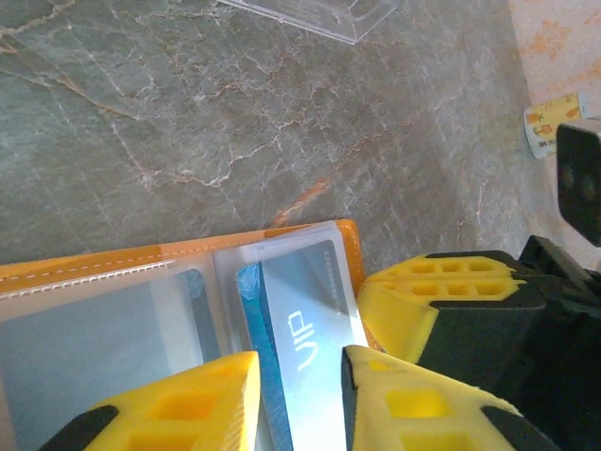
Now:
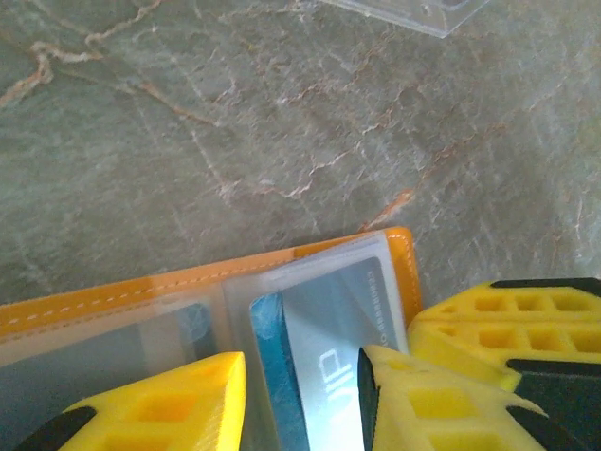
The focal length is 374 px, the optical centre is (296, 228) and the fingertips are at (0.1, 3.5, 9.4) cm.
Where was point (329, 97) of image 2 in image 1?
[246, 95]
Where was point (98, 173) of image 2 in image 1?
[16, 161]
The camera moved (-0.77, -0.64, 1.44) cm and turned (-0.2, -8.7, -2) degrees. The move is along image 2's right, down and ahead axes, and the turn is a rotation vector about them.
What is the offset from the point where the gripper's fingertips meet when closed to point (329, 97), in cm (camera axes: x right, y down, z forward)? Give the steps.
In image 1: (246, 95)
Lens distortion: small
With the camera's turn undone = (246, 95) rotated by (0.2, 8.7, 2) degrees = (308, 94)
Disparity in x = 308 - 329 = -21 px
Pixels from centre = 308 - 296 = 12 px
Depth = (focal length * move right - pixels from centre * move ahead) / disparity = (374 * (-0.77) - 12 * 1.44) / (-21) = (-287.98 - 17.28) / (-21) = -305.26 / (-21) = 14.5 cm
Right of the camera = (x - centre x) * depth / focal length = (329 - 296) * 14.5 / 374 = 1.3 cm
Down from the camera = (y - centre y) * depth / focal length = (97 - 228) * 14.5 / 374 = -5.1 cm
From the fingertips = (right, down, depth) - fingertips = (1.3, -5.1, 14.5) - (0.1, 3.5, 9.4) = (1.2, -8.6, 5.1) cm
Would closing now pinch that exact spot? no
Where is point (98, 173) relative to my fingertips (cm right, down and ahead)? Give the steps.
In image 1: (16, 161)
Lens distortion: small
With the camera's turn undone = (16, 161) rotated by (0.2, 8.7, 2) degrees = (98, 158)
Disparity in y = 158 - 173 = -15 px
Pixels from centre = 158 - 228 = -70 px
Depth = (focal length * move down - pixels from centre * move ahead) / disparity = (374 * (-0.64) - (-70) * 1.44) / (-15) = (-239.36 - (-100.8)) / (-15) = -138.56 / (-15) = 9.2 cm
Right of the camera = (x - centre x) * depth / focal length = (98 - 296) * 9.2 / 374 = -4.9 cm
Down from the camera = (y - centre y) * depth / focal length = (173 - 228) * 9.2 / 374 = -1.4 cm
From the fingertips = (right, down, depth) - fingertips = (-4.9, -1.4, 9.2) - (0.1, 3.5, 9.4) = (-5.0, -4.9, -0.2) cm
Would closing now pinch that exact spot? no
